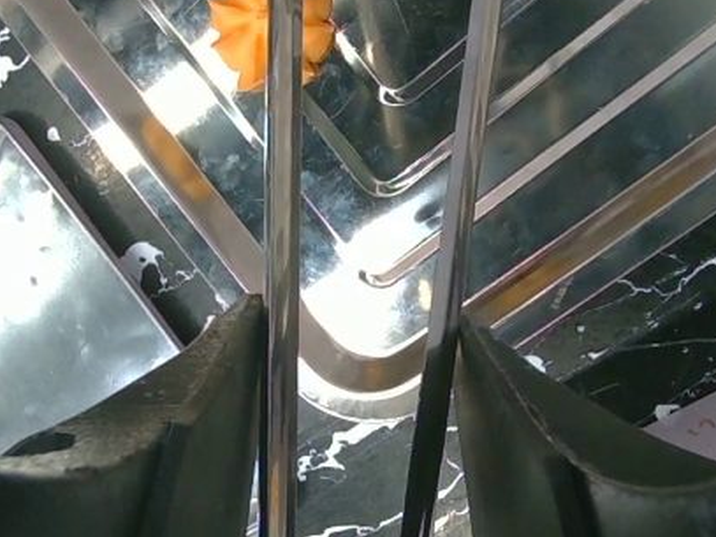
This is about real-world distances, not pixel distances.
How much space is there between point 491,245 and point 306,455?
106 millimetres

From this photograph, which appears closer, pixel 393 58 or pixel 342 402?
pixel 393 58

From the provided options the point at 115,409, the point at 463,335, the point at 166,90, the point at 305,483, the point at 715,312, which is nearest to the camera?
the point at 115,409

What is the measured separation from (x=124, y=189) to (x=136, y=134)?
0.076ft

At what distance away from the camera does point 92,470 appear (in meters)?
0.06

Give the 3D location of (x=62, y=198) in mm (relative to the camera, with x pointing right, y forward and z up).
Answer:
(-107, 249, 26)

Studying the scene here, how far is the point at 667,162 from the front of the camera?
21.3 centimetres

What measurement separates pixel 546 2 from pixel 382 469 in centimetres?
17.2

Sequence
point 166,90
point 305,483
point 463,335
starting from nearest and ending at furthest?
1. point 463,335
2. point 166,90
3. point 305,483

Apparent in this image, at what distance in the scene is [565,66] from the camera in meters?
0.21

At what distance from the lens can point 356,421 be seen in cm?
25.7

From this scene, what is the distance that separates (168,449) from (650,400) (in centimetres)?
19.8

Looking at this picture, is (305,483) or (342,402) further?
(305,483)

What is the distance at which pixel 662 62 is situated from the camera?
0.21m

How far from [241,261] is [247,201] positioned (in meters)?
0.02

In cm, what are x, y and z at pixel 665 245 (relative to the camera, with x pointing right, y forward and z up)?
(9.5, 20.9, 0.7)

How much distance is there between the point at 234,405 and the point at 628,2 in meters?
0.17

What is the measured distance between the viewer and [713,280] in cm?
22.0

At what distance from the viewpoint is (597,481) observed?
61 millimetres

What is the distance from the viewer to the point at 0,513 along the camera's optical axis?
0.147 ft

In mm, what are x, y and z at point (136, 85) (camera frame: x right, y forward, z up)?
(-79, 244, 65)

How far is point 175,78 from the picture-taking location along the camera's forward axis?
240 millimetres
